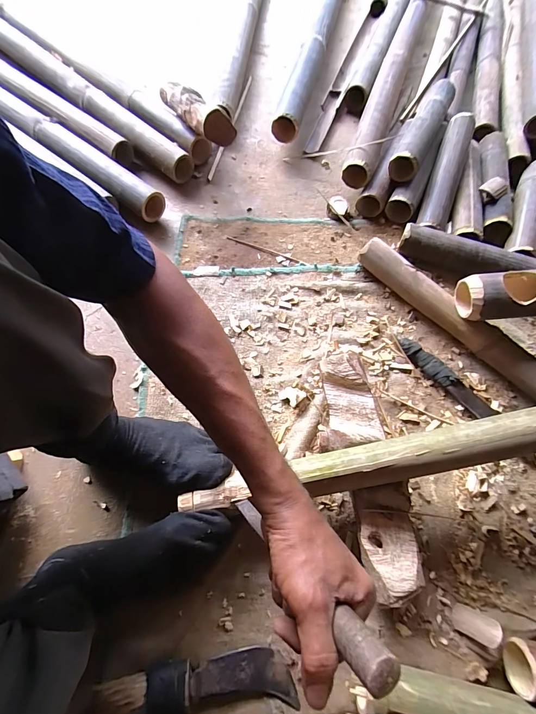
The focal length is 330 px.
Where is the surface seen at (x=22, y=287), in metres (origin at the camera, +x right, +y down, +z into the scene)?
(-0.114, -0.032, 0.153)

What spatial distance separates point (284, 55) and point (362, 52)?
0.207 metres

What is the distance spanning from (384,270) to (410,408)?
0.248 m

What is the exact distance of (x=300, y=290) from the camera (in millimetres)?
615

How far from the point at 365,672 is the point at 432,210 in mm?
688

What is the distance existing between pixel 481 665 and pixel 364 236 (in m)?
0.681

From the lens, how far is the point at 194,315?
279 millimetres

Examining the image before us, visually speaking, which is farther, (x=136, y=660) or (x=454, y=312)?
(x=454, y=312)

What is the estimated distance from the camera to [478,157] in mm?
676

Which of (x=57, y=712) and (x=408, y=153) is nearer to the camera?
(x=57, y=712)

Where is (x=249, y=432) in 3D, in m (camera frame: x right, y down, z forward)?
(-0.015, 0.064, 0.275)

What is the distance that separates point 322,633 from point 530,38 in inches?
48.73

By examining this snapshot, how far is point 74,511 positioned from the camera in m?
0.475

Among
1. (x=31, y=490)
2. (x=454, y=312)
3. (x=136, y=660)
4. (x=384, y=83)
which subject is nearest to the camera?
(x=136, y=660)

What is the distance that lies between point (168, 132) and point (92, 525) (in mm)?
759

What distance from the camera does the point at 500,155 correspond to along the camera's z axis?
668mm

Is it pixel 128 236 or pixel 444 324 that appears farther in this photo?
pixel 444 324

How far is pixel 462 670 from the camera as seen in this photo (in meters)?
0.403

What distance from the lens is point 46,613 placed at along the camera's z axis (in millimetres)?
303

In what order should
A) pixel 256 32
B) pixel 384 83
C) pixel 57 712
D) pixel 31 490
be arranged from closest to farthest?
1. pixel 57 712
2. pixel 31 490
3. pixel 384 83
4. pixel 256 32

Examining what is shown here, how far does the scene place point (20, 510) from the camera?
472 millimetres

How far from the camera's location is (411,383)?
0.552 metres

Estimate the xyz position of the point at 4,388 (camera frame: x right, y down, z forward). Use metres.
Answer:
(-0.137, 0.017, 0.170)
